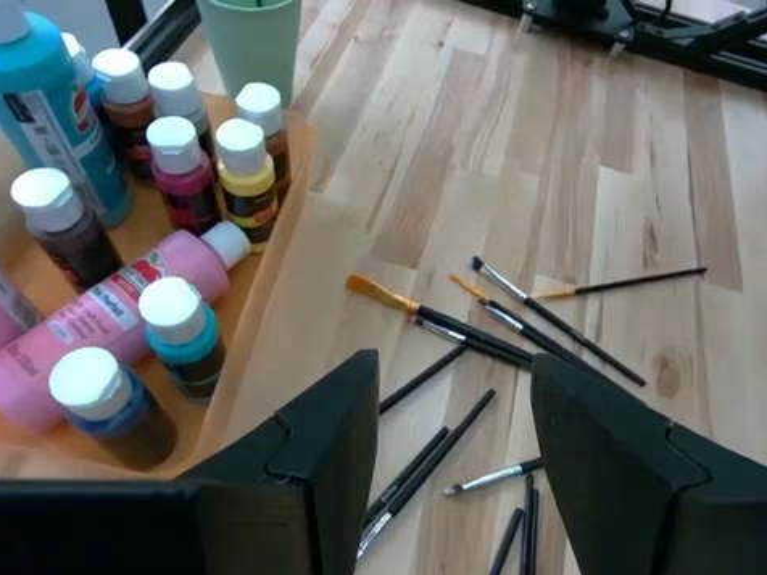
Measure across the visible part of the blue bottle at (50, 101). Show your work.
Actual size: about 4.8 cm
Edge pixels: (4, 132), (78, 83)
Size in the image = sqrt((78 - 4)^2 + (132 - 83)^2) = 89 px
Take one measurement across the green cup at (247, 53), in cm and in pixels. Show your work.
Actual size: about 6.2 cm
Edge pixels: (213, 53), (295, 53)
Size in the image = 295 - 213 = 82 px
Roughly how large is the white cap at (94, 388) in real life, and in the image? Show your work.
Actual size: about 3.2 cm
Edge pixels: (63, 357), (117, 411)
Size in the image = sqrt((117 - 63)^2 + (411 - 357)^2) = 76 px
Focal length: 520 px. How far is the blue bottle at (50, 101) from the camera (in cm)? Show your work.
Distance from the camera = focal length * actual size / size in the image = 520 * 4.8 / 89 = 28.0 cm
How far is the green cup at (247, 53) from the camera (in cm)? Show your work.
Distance from the camera = focal length * actual size / size in the image = 520 * 6.2 / 82 = 39.3 cm
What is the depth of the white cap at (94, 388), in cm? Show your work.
Distance from the camera = focal length * actual size / size in the image = 520 * 3.2 / 76 = 21.9 cm
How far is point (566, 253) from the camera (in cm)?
42.5
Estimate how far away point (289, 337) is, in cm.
35.1
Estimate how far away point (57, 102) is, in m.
0.282
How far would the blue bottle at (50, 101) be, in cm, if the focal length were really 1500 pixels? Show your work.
Distance from the camera = focal length * actual size / size in the image = 1500 * 4.8 / 89 = 80.9 cm
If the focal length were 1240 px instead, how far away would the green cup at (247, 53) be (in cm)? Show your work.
Distance from the camera = focal length * actual size / size in the image = 1240 * 6.2 / 82 = 93.8 cm
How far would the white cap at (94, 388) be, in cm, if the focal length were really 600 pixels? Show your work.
Distance from the camera = focal length * actual size / size in the image = 600 * 3.2 / 76 = 25.3 cm
